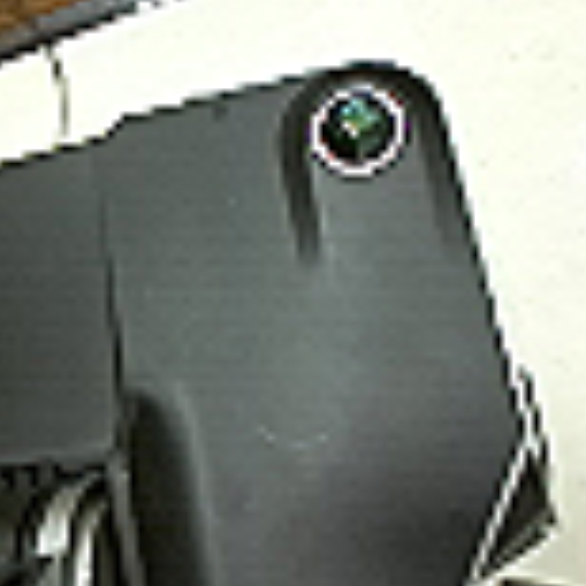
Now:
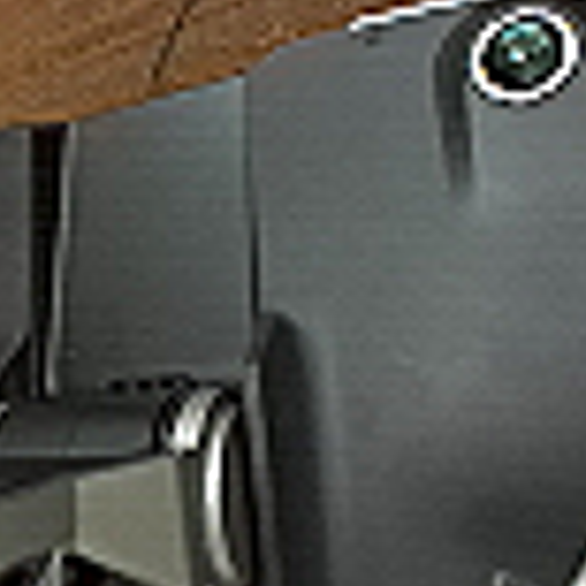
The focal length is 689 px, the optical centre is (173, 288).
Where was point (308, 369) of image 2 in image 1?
[174, 450]
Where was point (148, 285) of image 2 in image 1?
[7, 365]
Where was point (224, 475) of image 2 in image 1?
[95, 576]
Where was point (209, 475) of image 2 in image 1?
[79, 581]
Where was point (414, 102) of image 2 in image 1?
[261, 176]
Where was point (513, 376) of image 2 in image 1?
[371, 444]
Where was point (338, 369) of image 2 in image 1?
[204, 448]
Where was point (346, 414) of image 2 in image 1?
[215, 495]
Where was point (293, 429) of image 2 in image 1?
[163, 515]
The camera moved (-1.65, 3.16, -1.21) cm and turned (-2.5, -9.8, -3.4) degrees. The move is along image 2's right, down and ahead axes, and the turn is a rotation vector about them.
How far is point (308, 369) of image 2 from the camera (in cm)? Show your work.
Same point in image 1: (174, 450)
Lens distortion: small
With the camera's turn undone = (174, 450) rotated by (2.5, 9.8, 3.4) degrees = (284, 424)
Parallax in y = 424 − 369 = 55 px
Pixels from centre = 424 − 288 = 136 px
Depth = (focal length × move down − pixels from centre × move ahead) ÷ parallax = (689 × 3.16 − 136 × (-1.21)) ÷ 55 = (2177.24 − (-164.56)) ÷ 55 = 2341.8 ÷ 55 = 42.6 cm
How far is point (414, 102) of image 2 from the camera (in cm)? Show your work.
Same point in image 1: (261, 176)
Lens distortion: small
With the camera's turn undone = (261, 176) rotated by (2.5, 9.8, 3.4) degrees = (394, 149)
Parallax in y = 149 − 102 = 47 px
Pixels from centre = 149 − 288 = -139 px
Depth = (focal length × move down − pixels from centre × move ahead) ÷ parallax = (689 × 3.16 − (-139) × (-1.21)) ÷ 47 = (2177.24 − 168.19) ÷ 47 = 2009.05 ÷ 47 = 42.7 cm
